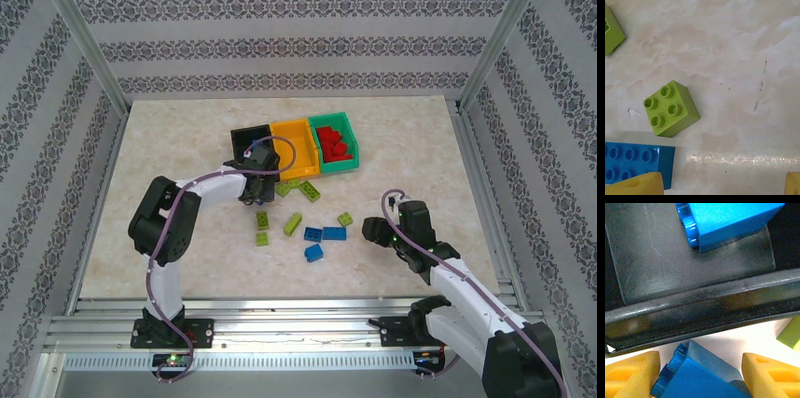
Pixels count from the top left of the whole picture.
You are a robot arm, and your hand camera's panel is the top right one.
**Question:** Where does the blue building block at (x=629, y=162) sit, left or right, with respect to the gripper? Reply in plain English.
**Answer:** For alignment with the blue building block at (x=629, y=162), the direction of travel is left.

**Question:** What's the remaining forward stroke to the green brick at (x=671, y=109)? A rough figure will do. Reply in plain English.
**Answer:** Along the gripper's pointing direction, the green brick at (x=671, y=109) lies ahead of the fingertips by 0.08 metres.

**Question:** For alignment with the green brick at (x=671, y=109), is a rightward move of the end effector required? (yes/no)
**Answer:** no

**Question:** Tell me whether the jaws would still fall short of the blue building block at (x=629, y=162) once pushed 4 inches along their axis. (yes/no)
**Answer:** no

